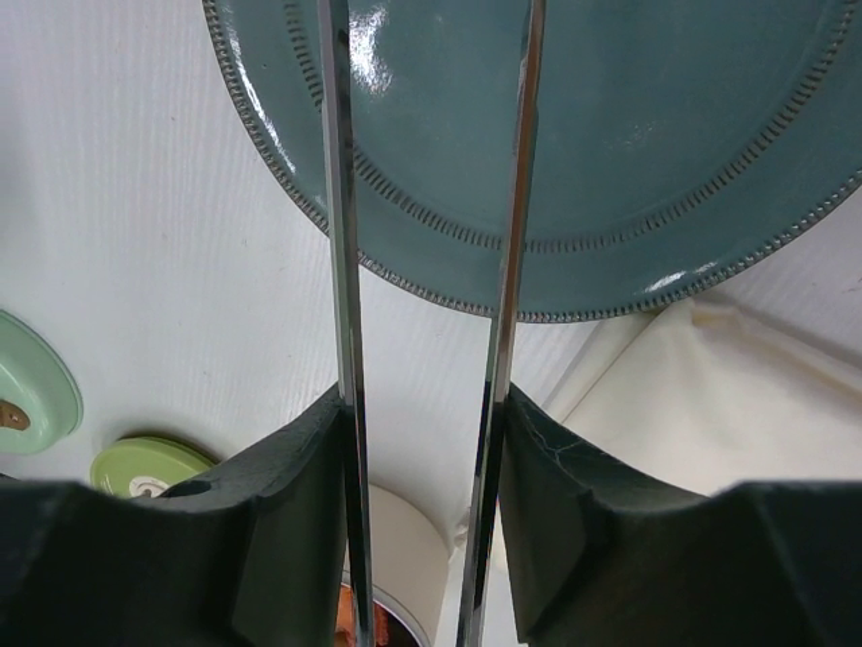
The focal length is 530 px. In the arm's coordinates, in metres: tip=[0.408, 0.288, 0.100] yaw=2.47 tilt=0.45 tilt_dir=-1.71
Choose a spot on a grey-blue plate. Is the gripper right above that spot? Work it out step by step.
Grey-blue plate: at (698, 140)
Spot straight below the gripper: (466, 286)
Offset right in the image ≈ 0.074 m
Offset up in the image ≈ 0.058 m
Image right, in the arm's axes = (cos(yaw), sin(yaw)) = (cos(2.47), sin(2.47)) = (-0.783, 0.622)
Image up, in the arm's axes = (-sin(yaw), cos(yaw)) = (-0.622, -0.783)
Move = offset right × image right + offset up × image up = 0.074 × (-0.783, 0.622) + 0.058 × (-0.622, -0.783) = (-0.094, 0.001) m
Goal = tip + move = (0.408, 0.288) + (-0.094, 0.001) = (0.314, 0.289) m
Length of the move = √((-0.094)² + 0.001²) = 0.094 m
Lined up (within 0.02 m)? 0.094 ≥ 0.02, so no
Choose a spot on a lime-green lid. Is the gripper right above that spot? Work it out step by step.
Lime-green lid: at (139, 465)
Spot straight below the gripper: (466, 286)
Offset right in the image ≈ -0.208 m
Offset up in the image ≈ -0.153 m
Image right, in the arm's axes = (cos(yaw), sin(yaw)) = (cos(2.47), sin(2.47)) = (-0.783, 0.622)
Image up, in the arm's axes = (-sin(yaw), cos(yaw)) = (-0.622, -0.783)
Move = offset right × image right + offset up × image up = -0.208 × (-0.783, 0.622) + (-0.153) × (-0.622, -0.783) = (0.258, -0.010) m
Goal = tip + move = (0.408, 0.288) + (0.258, -0.010) = (0.666, 0.278) m
Length of the move = √(0.258² + (-0.010)²) = 0.258 m
Lined up (within 0.02 m)? 0.258 ≥ 0.02, so no
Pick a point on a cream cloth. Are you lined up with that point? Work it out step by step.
Cream cloth: at (702, 396)
Spot straight below the gripper: (466, 286)
Offset right in the image ≈ 0.095 m
Offset up in the image ≈ -0.036 m
Image right, in the arm's axes = (cos(yaw), sin(yaw)) = (cos(2.47), sin(2.47)) = (-0.783, 0.622)
Image up, in the arm's axes = (-sin(yaw), cos(yaw)) = (-0.622, -0.783)
Move = offset right × image right + offset up × image up = 0.095 × (-0.783, 0.622) + (-0.036) × (-0.622, -0.783) = (-0.052, 0.087) m
Goal = tip + move = (0.408, 0.288) + (-0.052, 0.087) = (0.356, 0.375) m
Length of the move = √((-0.052)² + 0.087²) = 0.101 m
Lined up (within 0.02 m)? 0.101 ≥ 0.02, so no
